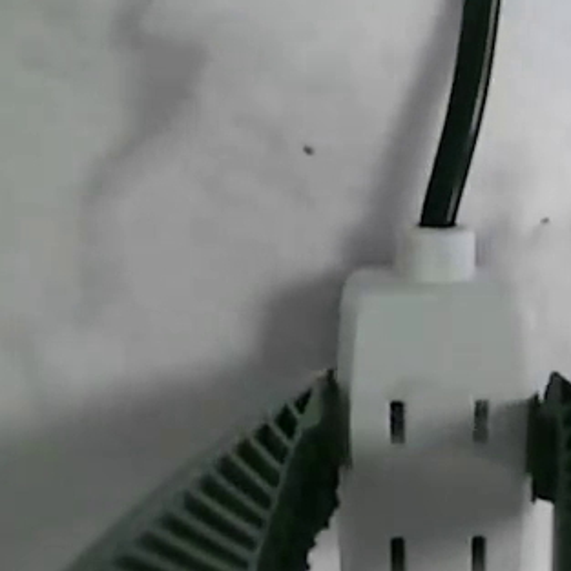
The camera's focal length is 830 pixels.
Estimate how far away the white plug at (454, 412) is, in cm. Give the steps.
Real span ~ 2.5 cm
Edges: (349, 414), (528, 412)
Span in pixels = sqrt((528 - 349)**2 + (414 - 412)**2) = 179 px
Depth = focal length * real span / span in pixels = 830 * 2.5 / 179 = 11.6 cm
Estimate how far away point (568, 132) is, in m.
0.128
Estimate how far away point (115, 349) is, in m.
0.127
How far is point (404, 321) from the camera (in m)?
0.112
